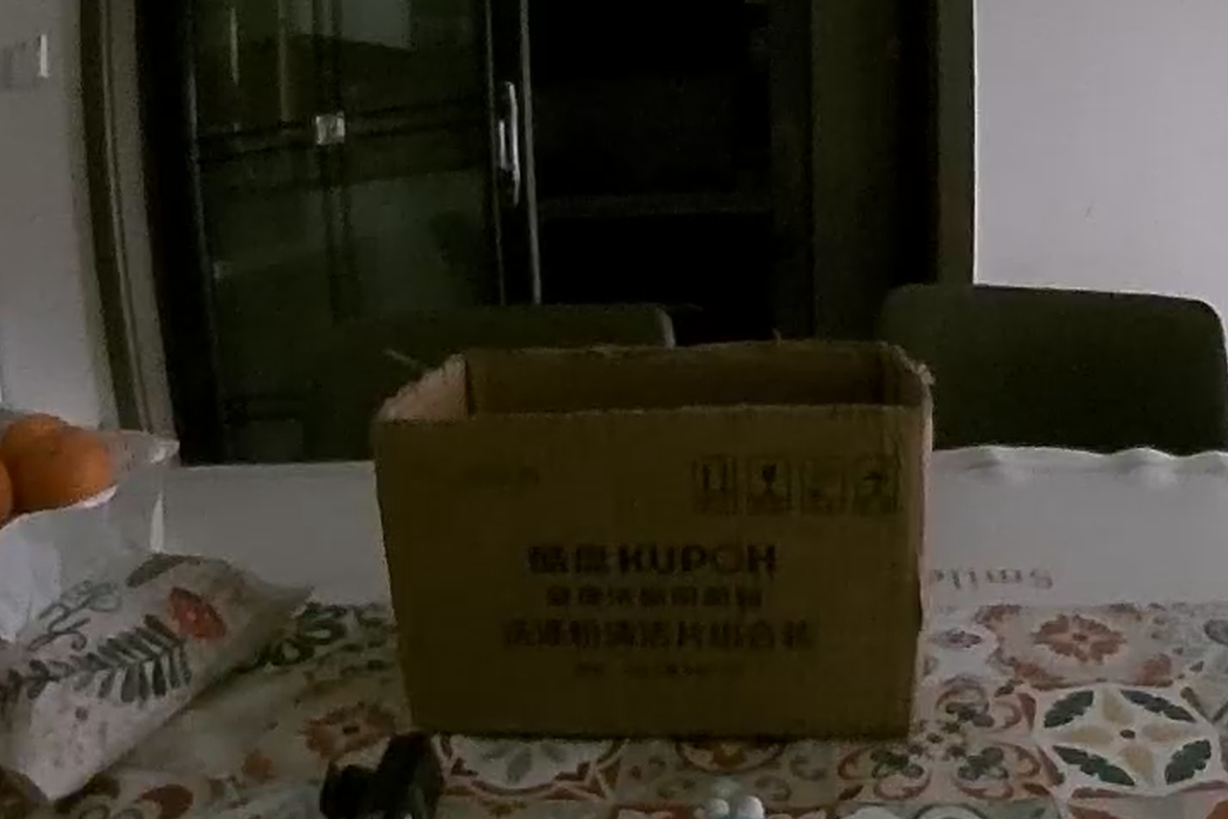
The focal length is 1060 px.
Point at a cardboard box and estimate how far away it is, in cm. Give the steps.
Pixel: (621, 539)
Endpoints: (385, 539), (922, 539)
Apparent size = 922 - 385 = 537 px
Physical size ≈ 21.9 cm
Distance from the camera = focal length * physical size / apparent size = 1060 * 21.9 / 537 = 43.2 cm
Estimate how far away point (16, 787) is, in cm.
41.4
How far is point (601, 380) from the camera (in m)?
0.53
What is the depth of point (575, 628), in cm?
43.0
